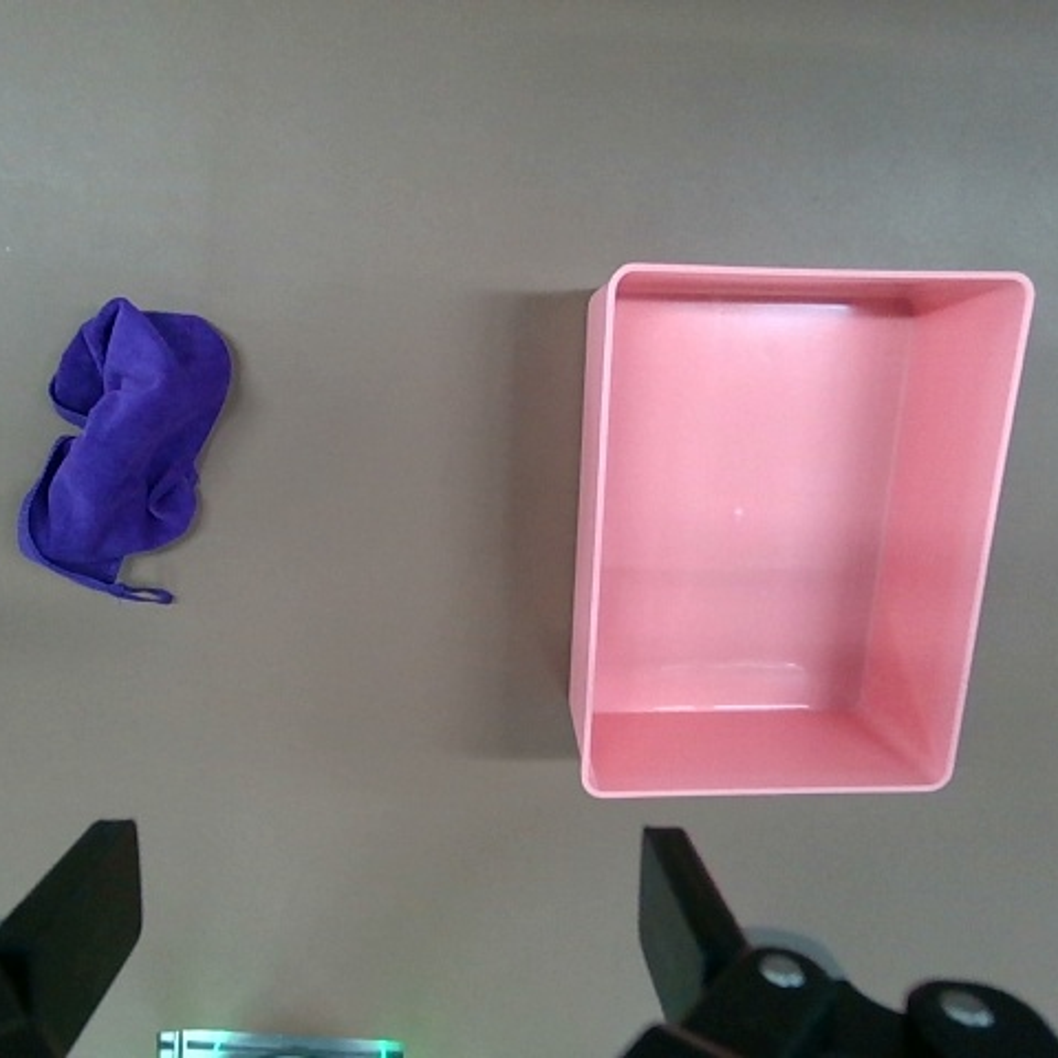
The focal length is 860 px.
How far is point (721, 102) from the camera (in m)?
0.532
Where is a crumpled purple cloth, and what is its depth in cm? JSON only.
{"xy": [122, 455], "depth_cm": 50.8}
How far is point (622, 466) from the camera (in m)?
0.583
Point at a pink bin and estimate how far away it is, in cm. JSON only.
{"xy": [589, 532], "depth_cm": 53.2}
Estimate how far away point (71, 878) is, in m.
0.127
